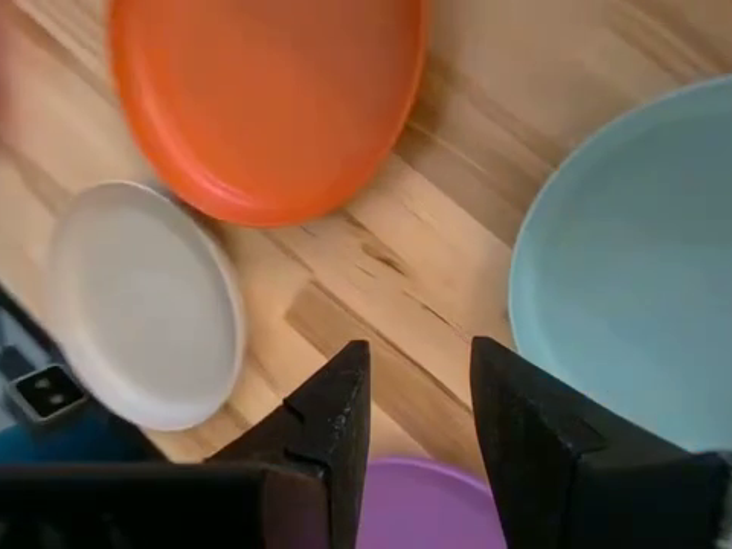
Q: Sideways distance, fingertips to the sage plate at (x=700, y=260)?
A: 14.1cm right.
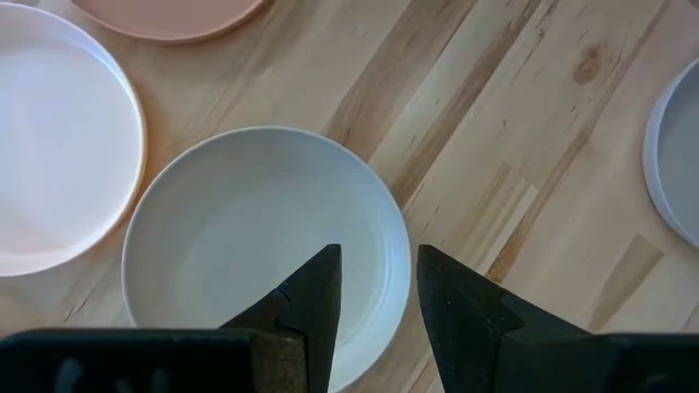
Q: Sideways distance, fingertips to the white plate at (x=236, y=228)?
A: 10.0cm left.
